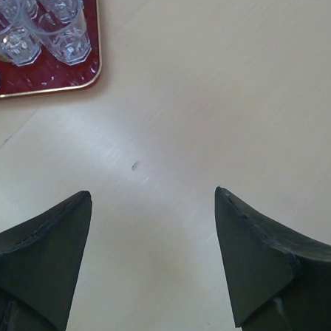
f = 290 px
fingertip approach offset of the tray seen at column 24, row 78 ... 8.8 inches
lateral gap from the fingertips to the tray seen at column 24, row 78 ... left: 6.4 inches
